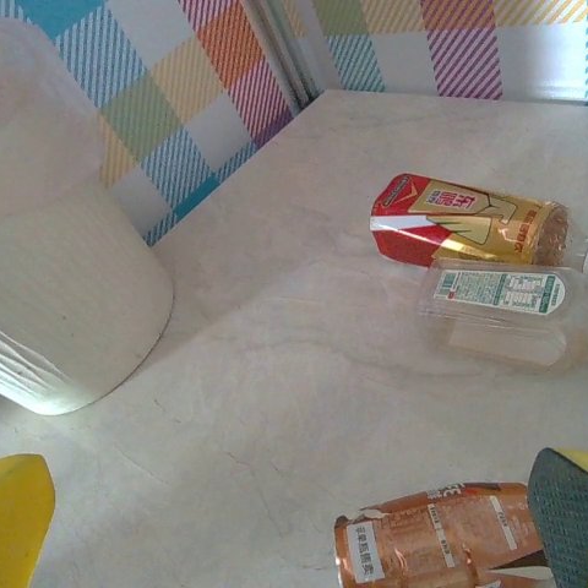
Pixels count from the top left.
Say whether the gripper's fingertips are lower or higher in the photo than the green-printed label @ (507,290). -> lower
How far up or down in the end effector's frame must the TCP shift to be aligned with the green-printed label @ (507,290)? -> 5.9 cm down
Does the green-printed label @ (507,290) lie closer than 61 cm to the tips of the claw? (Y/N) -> Y
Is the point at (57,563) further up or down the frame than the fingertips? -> down
